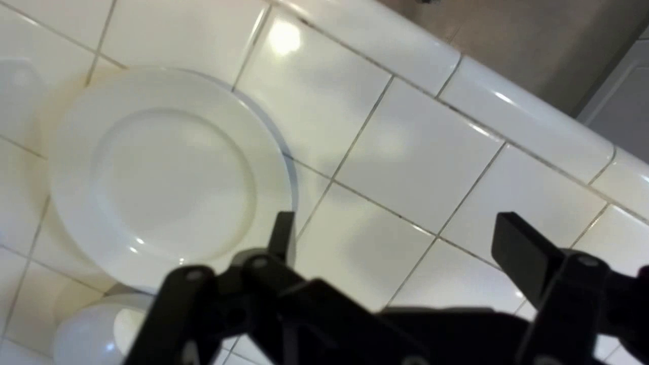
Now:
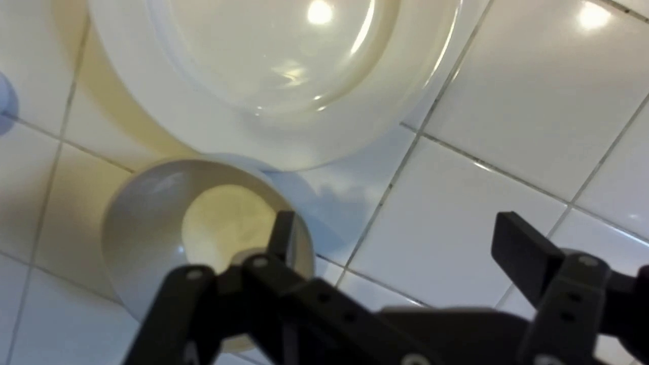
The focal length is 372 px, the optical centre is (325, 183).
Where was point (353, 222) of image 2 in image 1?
hidden
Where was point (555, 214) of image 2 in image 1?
hidden
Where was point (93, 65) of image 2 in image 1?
[53, 215]
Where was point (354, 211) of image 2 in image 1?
hidden
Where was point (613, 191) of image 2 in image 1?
hidden
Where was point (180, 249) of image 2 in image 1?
[114, 333]
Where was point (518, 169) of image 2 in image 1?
hidden
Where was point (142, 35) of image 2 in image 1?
[87, 207]
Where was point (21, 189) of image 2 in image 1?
out of view
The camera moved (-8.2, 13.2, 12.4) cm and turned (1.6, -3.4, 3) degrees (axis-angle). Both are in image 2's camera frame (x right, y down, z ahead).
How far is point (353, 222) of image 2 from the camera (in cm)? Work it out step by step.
Match in image 1: hidden, so can't triangulate
Depth by eye ≈ 26.4 cm
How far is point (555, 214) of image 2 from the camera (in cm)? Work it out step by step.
Match in image 1: hidden, so can't triangulate
Depth by eye ≈ 24.9 cm
